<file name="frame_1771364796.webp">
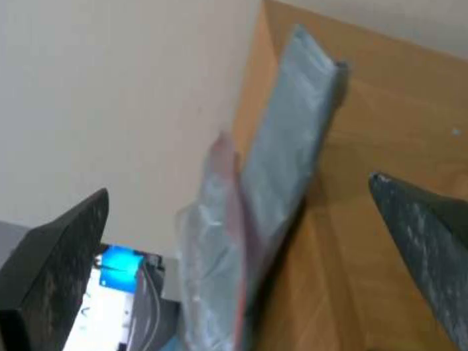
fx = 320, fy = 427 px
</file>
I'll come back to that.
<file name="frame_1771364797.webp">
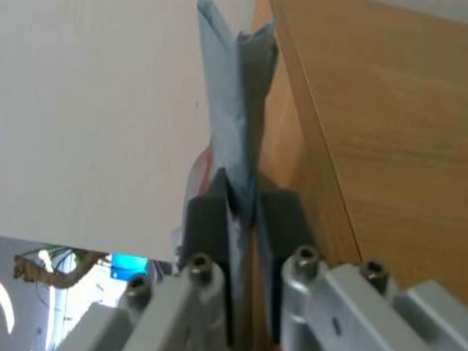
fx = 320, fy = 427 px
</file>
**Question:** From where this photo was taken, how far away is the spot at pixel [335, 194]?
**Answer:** 0.145 m

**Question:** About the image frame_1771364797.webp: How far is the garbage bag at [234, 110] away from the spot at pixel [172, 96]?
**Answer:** 0.324 m

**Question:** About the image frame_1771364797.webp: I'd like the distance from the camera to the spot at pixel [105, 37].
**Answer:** 0.381 m

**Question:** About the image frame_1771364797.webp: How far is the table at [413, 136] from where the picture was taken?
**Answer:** 0.185 m

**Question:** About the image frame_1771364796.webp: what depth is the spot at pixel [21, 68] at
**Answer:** 0.448 m

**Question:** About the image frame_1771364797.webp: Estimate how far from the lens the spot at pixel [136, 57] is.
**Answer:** 0.395 m

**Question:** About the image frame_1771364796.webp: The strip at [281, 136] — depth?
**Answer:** 0.176 m

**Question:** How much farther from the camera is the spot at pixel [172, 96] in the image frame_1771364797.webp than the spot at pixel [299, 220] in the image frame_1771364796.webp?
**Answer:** 0.233 m

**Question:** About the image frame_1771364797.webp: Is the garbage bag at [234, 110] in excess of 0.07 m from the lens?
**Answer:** yes

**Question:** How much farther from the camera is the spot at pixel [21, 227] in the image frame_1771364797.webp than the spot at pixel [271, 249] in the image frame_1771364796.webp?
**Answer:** 0.342 m

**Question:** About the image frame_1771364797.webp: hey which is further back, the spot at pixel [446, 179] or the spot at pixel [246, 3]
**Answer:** the spot at pixel [246, 3]

